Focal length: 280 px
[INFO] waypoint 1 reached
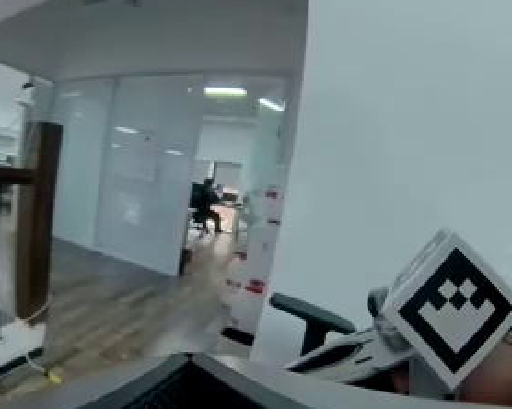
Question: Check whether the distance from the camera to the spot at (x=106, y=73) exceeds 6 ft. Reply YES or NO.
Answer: YES

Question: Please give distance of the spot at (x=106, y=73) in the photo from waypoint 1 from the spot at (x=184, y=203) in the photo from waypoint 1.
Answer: 6.8 ft

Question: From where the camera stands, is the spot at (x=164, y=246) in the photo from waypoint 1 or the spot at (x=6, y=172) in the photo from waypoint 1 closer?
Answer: the spot at (x=6, y=172) in the photo from waypoint 1

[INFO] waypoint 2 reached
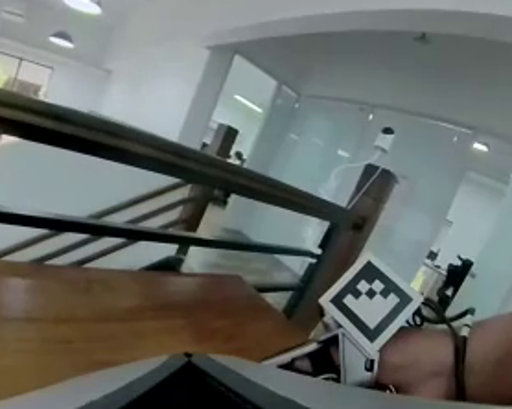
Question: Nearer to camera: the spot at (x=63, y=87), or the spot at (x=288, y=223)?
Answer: the spot at (x=288, y=223)

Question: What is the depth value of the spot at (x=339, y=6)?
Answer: 5.4 ft

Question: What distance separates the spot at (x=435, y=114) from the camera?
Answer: 9.7 ft

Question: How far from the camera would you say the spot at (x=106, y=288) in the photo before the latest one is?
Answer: 7.3 ft

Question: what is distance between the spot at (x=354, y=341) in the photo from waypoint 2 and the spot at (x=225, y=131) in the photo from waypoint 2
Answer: 7.4 ft

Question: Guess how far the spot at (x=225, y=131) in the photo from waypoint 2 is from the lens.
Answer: 7.7 ft

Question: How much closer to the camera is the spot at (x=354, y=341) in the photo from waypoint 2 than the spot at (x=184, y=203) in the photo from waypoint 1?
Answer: 9.1 ft

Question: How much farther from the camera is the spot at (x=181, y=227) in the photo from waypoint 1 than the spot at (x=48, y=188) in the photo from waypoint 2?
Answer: 4.9 ft

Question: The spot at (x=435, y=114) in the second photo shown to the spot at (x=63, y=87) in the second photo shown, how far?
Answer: 21.2 ft

